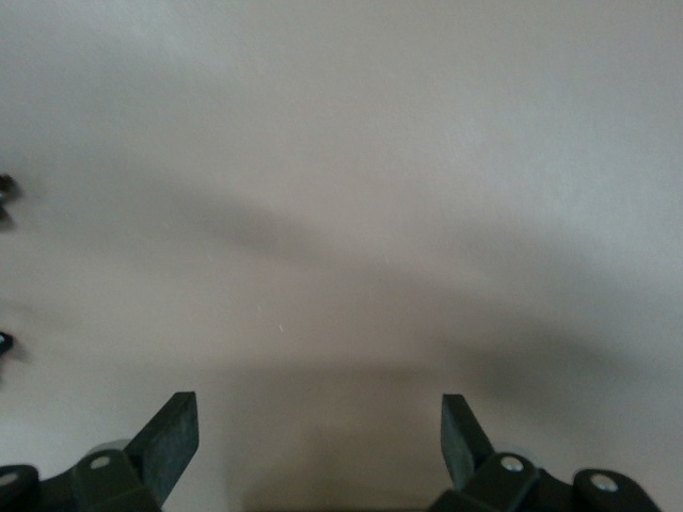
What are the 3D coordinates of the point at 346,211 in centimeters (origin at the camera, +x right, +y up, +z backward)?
(0.1, 3.9, -32.9)

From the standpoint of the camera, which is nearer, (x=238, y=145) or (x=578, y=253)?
(x=238, y=145)

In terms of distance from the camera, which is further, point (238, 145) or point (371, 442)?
point (371, 442)

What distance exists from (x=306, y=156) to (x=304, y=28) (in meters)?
0.088

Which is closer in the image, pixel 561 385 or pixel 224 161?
pixel 224 161

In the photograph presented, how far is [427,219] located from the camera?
0.330m

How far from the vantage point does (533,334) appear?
35.9 centimetres

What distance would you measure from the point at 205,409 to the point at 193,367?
4.5cm

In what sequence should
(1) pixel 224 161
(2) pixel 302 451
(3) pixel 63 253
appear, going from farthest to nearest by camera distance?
(2) pixel 302 451, (3) pixel 63 253, (1) pixel 224 161

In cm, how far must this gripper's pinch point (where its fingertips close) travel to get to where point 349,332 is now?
19.7

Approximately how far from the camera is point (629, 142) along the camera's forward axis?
0.310m

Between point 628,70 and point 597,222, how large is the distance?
11.1cm

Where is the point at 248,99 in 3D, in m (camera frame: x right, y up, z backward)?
(-0.072, 0.119, -0.305)

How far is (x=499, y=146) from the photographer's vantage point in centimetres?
31.2

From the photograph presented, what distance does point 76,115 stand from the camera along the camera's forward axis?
0.310m

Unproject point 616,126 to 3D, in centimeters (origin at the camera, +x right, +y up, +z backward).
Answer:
(20.3, 10.0, -30.6)

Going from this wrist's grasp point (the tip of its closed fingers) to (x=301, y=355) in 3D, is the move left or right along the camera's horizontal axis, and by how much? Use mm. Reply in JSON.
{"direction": "left", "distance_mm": 28}

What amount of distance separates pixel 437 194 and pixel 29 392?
0.411 meters

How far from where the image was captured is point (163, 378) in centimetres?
37.7

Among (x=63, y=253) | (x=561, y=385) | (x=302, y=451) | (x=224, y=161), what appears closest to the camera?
(x=224, y=161)

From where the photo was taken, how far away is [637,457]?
0.399m

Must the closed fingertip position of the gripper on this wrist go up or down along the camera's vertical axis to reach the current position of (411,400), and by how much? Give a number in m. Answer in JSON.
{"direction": "down", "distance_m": 0.067}

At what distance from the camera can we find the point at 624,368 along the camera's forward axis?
0.369 meters

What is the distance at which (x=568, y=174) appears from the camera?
0.318m

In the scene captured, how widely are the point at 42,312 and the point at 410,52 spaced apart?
372 millimetres

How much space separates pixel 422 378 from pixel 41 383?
352 mm

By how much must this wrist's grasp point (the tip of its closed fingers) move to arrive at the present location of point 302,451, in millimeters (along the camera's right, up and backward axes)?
(-31, -124, -236)
